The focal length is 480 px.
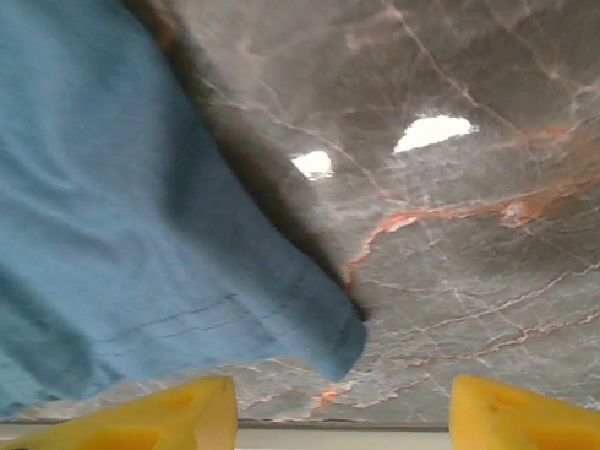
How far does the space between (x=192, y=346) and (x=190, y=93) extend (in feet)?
0.269

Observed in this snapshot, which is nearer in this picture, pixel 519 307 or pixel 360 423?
pixel 519 307

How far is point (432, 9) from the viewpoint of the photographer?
7.7cm

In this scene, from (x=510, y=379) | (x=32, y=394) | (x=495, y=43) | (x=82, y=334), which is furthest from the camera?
(x=32, y=394)

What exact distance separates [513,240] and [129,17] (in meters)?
0.090

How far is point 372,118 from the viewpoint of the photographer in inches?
3.65

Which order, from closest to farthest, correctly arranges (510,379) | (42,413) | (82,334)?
(510,379) < (82,334) < (42,413)

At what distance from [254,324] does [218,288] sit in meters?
0.015

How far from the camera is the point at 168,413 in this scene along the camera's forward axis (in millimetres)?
76

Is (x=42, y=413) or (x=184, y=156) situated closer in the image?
(x=184, y=156)

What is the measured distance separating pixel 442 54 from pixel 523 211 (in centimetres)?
3.7

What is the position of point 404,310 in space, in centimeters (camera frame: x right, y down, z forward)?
(2.7, 2.2, 12.4)

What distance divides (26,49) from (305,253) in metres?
0.075

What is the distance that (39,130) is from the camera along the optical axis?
0.112 metres

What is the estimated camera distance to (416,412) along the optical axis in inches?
5.97

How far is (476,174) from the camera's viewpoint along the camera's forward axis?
3.64 inches

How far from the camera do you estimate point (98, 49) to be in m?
0.095

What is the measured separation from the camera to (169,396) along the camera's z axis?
8.3 centimetres

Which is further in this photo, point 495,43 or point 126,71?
point 126,71

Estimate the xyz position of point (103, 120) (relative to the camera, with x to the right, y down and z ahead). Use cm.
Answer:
(-4.0, -2.1, 10.0)

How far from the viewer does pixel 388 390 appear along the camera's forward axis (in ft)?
0.489

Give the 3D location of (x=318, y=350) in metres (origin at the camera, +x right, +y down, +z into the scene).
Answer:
(0.005, 0.032, 0.125)

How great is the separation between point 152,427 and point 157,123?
5.8 cm
